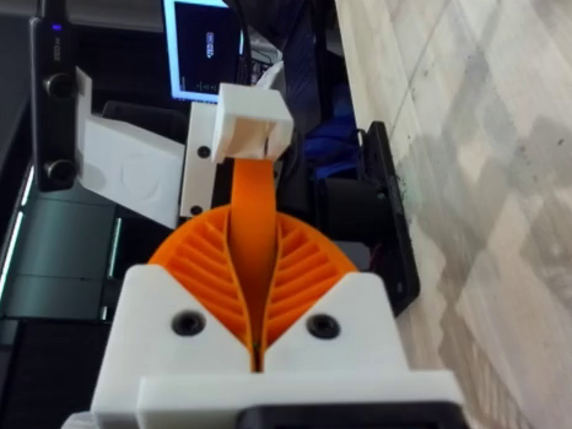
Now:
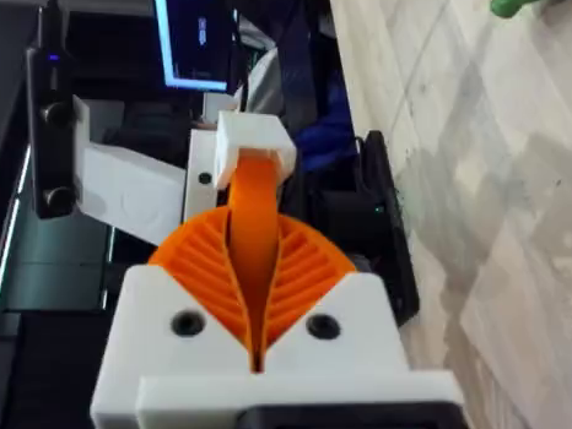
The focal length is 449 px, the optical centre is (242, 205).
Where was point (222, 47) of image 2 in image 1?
[229, 61]
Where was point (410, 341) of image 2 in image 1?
[410, 326]
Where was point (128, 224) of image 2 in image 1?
[128, 200]
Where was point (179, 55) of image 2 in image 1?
[186, 69]
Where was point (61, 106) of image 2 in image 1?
[64, 76]
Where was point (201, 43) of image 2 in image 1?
[209, 56]
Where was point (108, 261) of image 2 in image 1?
[109, 276]
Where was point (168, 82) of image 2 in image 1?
[175, 94]
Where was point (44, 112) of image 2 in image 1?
[46, 83]
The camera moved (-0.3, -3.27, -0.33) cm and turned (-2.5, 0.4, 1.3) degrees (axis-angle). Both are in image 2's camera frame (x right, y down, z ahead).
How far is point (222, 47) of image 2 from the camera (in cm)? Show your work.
In image 1: (229, 61)
Lens distortion: small
With the camera's turn undone = (229, 61) rotated by (2.5, -0.4, -1.3) degrees = (222, 39)
Parallax in y = 39 - 47 = -8 px, too small to triangulate
Depth ≈ 200.0 cm
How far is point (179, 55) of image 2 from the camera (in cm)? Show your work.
In image 1: (186, 69)
Lens distortion: small
With the camera's turn undone = (186, 69) rotated by (2.5, -0.4, -1.3) degrees = (179, 49)
Parallax in y = 49 - 55 = -6 px, too small to triangulate
Depth ≈ 204.0 cm
